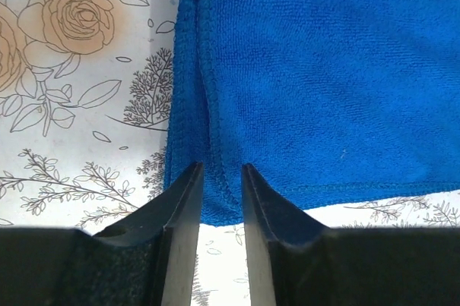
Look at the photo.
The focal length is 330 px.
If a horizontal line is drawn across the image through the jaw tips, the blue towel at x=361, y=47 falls above it.
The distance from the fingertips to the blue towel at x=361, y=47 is 90 mm.
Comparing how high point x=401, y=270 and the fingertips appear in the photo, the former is lower.
